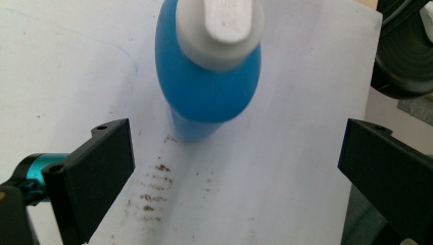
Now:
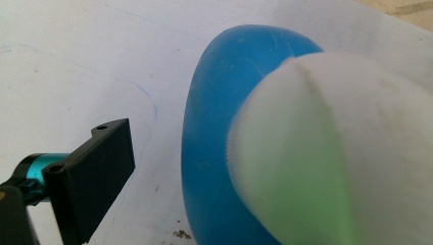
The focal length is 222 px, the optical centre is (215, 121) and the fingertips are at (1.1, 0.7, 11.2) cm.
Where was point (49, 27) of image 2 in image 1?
out of view
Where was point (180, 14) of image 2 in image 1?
out of view
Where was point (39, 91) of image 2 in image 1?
[29, 51]
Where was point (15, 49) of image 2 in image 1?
[2, 13]
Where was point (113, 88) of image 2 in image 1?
[98, 49]
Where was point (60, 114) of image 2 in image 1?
[51, 71]
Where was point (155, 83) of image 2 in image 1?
[134, 45]
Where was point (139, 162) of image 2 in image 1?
[124, 111]
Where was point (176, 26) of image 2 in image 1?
out of view
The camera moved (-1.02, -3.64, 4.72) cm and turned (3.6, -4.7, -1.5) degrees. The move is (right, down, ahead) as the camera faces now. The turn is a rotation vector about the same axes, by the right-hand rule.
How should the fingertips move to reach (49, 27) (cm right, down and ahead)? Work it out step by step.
In image 1: out of view, so can't triangulate
Estimated depth ≈ 22.4 cm
Right of the camera ≈ -17.0 cm
Down from the camera ≈ -9.7 cm
From the fingertips = (right, down, depth) − fingertips = (-17.0, -9.7, 22.4) − (1.1, 0.7, 11.2) = (-18.1, -10.4, 11.2) cm
Would closing now pinch that exact spot? no
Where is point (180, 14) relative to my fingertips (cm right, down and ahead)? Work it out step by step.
In image 1: out of view, so can't triangulate
Estimated depth ≈ 23.8 cm
Right of the camera = (x − centre x) × depth / focal length = (180 − 215) × 23.8 / 222 = -3.8 cm
Down from the camera = (y − centre y) × depth / focal length = (14 − 121) × 23.8 / 222 = -11.5 cm
From the fingertips = (right, down, depth) − fingertips = (-3.8, -11.5, 23.8) − (1.1, 0.7, 11.2) = (-4.9, -12.2, 12.6) cm
Would closing now pinch that exact spot? no
